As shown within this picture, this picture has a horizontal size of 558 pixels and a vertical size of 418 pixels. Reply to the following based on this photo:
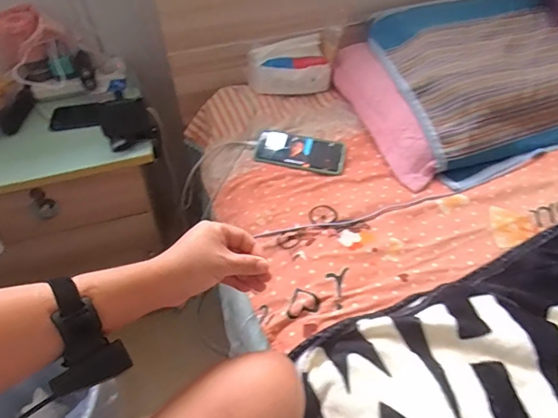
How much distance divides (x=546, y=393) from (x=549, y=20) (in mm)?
776

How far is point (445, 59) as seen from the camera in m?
0.836

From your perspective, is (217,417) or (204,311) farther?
(204,311)

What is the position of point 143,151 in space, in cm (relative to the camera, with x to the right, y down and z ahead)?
(-23.8, -10.0, 77.5)

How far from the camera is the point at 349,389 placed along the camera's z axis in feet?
1.631

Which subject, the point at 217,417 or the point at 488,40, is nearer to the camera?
the point at 217,417

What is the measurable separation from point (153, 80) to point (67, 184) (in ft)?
1.240

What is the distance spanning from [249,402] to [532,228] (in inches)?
20.50

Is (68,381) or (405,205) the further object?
(405,205)

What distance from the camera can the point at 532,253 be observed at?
2.070 feet

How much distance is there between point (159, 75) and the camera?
1028 mm

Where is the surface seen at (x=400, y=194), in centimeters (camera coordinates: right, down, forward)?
(20.6, -2.4, 74.3)

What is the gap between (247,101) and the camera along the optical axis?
0.895 m

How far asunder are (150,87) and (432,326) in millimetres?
826

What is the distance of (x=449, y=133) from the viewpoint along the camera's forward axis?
0.775 metres

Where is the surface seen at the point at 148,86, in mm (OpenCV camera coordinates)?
(-307, -289, 1036)

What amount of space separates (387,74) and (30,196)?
26.72 inches

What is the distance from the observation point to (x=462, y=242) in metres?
0.677

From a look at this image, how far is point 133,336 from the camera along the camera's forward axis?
3.512 ft

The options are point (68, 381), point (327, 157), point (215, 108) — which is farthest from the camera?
point (215, 108)

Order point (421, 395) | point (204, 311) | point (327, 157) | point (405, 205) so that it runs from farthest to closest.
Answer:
point (204, 311), point (327, 157), point (405, 205), point (421, 395)

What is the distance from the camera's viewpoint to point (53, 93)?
89.6 cm

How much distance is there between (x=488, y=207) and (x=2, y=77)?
0.901 m
